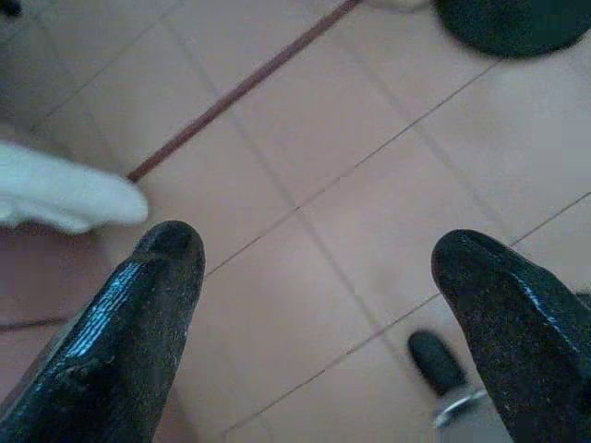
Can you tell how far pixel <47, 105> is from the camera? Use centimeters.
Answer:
100.6
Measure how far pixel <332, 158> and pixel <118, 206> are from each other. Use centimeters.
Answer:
46.0
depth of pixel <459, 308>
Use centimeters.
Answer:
9.1
